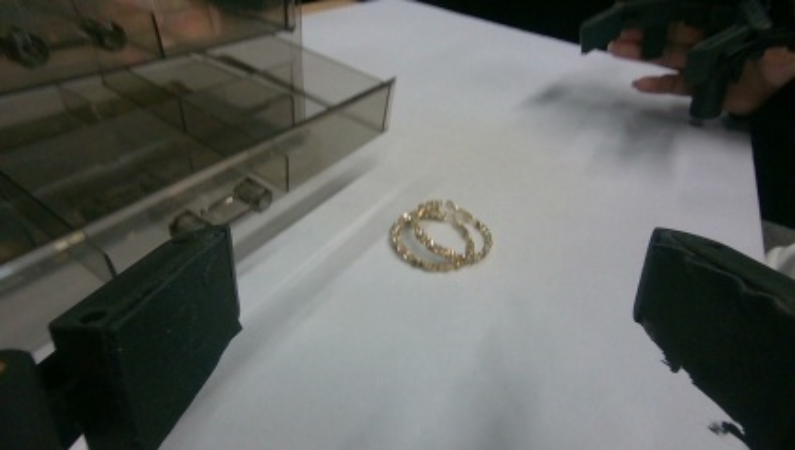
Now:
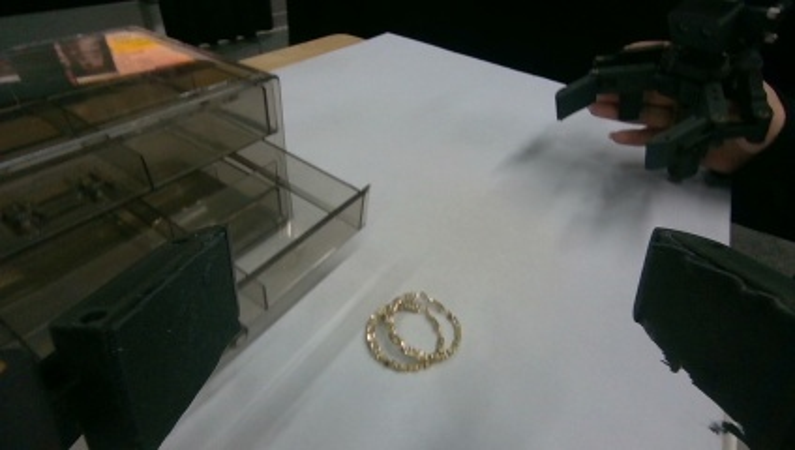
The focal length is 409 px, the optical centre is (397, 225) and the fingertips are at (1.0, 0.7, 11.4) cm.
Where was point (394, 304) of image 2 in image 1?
[419, 210]
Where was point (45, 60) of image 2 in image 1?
out of view
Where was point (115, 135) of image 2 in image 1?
out of view
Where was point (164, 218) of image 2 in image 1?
[174, 98]
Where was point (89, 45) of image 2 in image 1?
out of view
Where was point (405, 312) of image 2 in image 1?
[430, 220]
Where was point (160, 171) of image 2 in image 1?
[171, 37]
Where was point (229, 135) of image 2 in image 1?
[243, 23]
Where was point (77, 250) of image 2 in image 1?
[79, 108]
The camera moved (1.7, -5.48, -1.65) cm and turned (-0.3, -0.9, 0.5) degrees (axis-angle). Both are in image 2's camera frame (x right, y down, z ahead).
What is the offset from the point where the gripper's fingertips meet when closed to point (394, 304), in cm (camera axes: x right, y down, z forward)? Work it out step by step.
Match in image 1: (419, 210)
Lens distortion: small
Without the rotation = (419, 210) rotated by (0.3, 0.9, -0.5) degrees = (425, 208)
Disparity in y = 208 − 304 = -96 px
Pixels from centre = 208 − 225 = -17 px
Depth = (focal length × move down − pixels from centre × move ahead) / disparity = (409 × (-5.48) − (-17) × (-1.65)) / (-96) = (-2241.32 − 28.05) / (-96) = -2269.37 / (-96) = 23.6 cm
Right of the camera = (x − centre x) × depth / focal length = (394 − 397) × 23.6 / 409 = -0.2 cm
Down from the camera = (y − centre y) × depth / focal length = (304 − 225) × 23.6 / 409 = 4.6 cm
From the fingertips = (right, down, depth) − fingertips = (-0.2, 4.6, 23.6) − (1.0, 0.7, 11.4) = (-1.2, 3.9, 12.2) cm
If I closed now, would that point be between the fingertips? no
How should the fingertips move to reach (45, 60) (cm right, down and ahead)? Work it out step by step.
Match in image 1: out of view, so can't triangulate
Depth ≈ 23.2 cm
Right of the camera ≈ -20.2 cm
Down from the camera ≈ -9.4 cm
From the fingertips = (right, down, depth) − fingertips = (-20.2, -9.4, 23.2) − (1.0, 0.7, 11.4) = (-21.2, -10.1, 11.8) cm
If I closed now, would that point be between the fingertips? no
